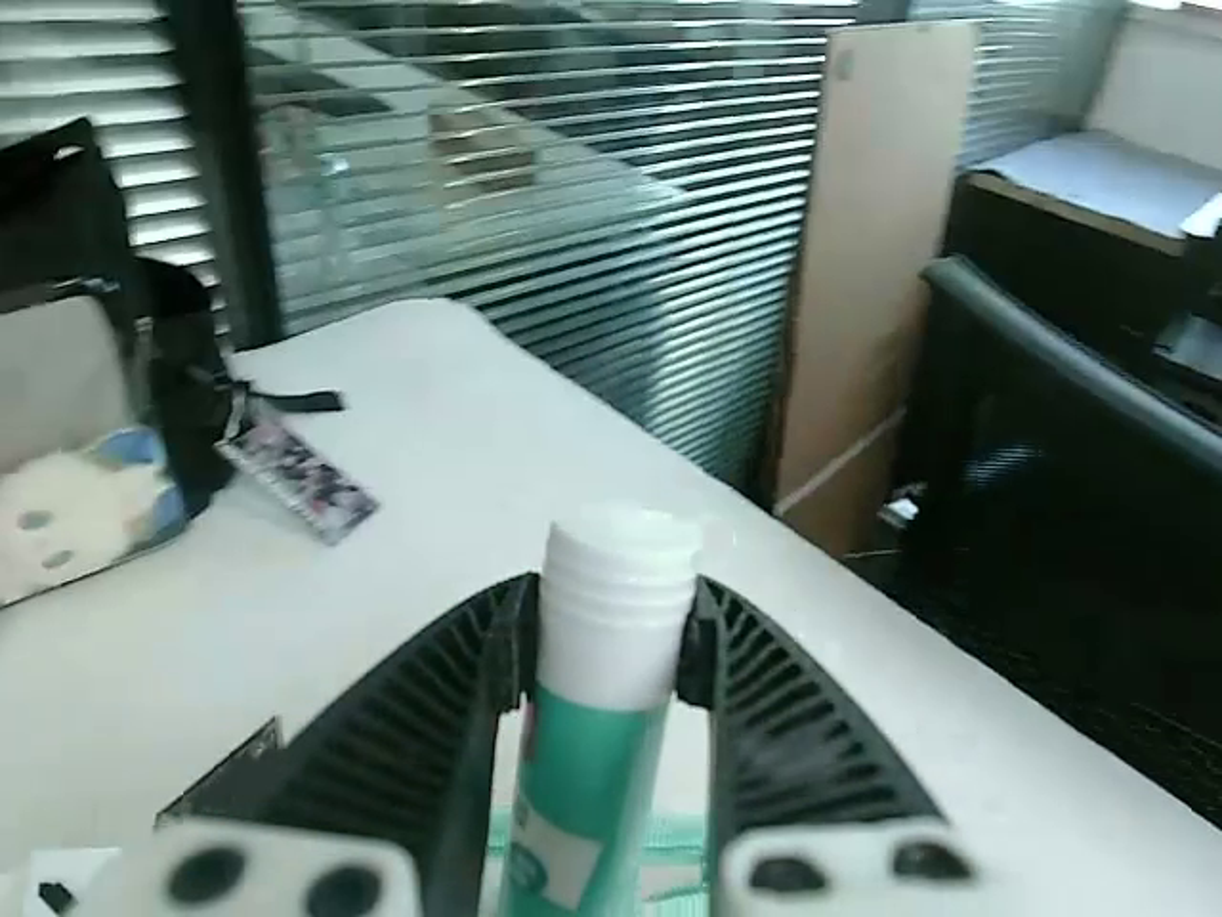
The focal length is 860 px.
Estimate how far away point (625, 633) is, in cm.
12.2
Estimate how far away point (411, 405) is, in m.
0.69
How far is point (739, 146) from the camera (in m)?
1.04
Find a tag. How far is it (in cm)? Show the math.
Pixel: (260, 447)
Edge pixels: (236, 422), (354, 527)
Apparent size = √((354 − 236)² + (527 − 422)²) = 158 px
Real size ≈ 10.0 cm
Distance = focal length × real size ÷ apparent size = 860 × 10.0 ÷ 158 = 54.4 cm
